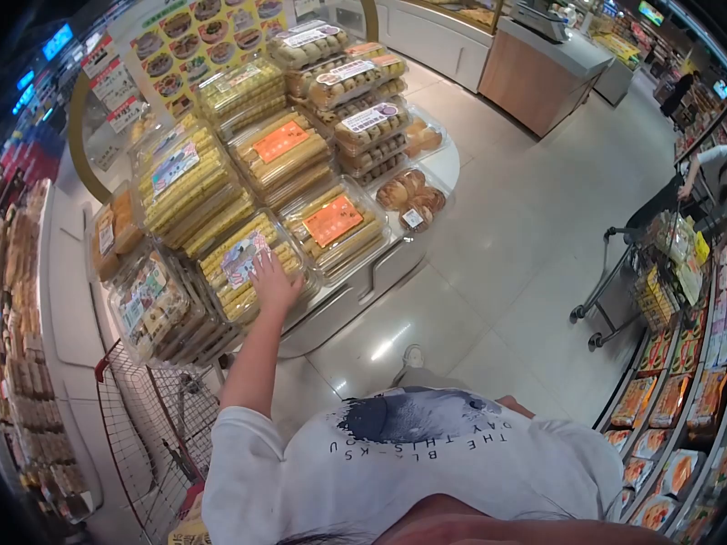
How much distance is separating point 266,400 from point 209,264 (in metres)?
0.368

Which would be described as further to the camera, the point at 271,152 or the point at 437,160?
the point at 437,160

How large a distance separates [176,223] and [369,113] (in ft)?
1.737

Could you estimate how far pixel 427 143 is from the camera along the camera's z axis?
875 mm

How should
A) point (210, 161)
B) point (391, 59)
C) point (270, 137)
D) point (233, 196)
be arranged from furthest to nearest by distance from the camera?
point (391, 59) > point (270, 137) > point (233, 196) > point (210, 161)

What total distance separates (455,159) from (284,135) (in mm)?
582

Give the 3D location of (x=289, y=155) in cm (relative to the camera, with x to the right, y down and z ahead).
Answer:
(-17.9, -27.7, 60.7)

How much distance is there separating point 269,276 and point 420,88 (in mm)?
2239

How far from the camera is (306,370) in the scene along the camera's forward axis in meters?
1.288

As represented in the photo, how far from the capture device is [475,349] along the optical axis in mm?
1217

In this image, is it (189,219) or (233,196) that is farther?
(233,196)

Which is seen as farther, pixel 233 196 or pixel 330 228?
pixel 330 228

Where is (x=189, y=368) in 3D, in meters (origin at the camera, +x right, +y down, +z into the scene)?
(-0.476, 0.261, 0.622)

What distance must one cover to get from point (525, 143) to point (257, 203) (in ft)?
8.012

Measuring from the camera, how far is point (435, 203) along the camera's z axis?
0.796 m

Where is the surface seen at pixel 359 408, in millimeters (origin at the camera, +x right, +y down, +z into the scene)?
(-6, 165, 310)

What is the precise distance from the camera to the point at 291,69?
57.1 cm

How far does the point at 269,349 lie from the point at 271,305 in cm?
9.7

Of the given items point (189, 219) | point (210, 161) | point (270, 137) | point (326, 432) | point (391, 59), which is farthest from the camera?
point (391, 59)

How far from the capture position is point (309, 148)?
61.4cm

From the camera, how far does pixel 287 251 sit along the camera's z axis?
1.980ft

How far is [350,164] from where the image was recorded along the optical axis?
73.3cm

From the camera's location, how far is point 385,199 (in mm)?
785
